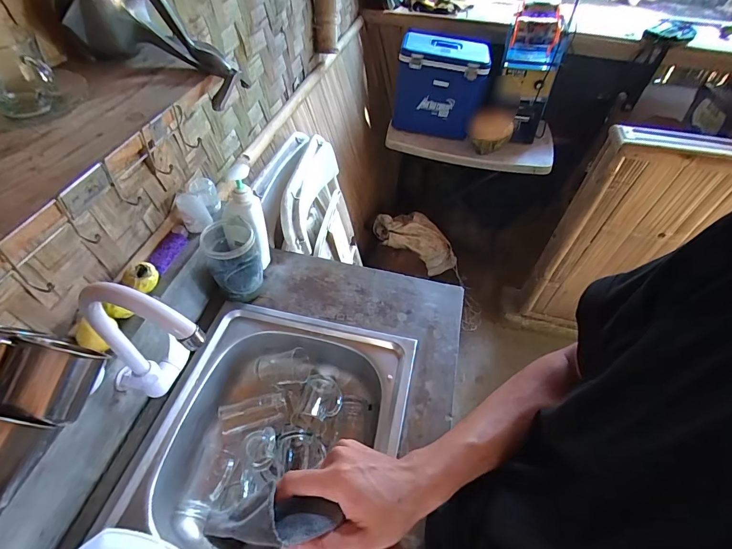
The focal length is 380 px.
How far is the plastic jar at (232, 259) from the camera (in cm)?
77.3
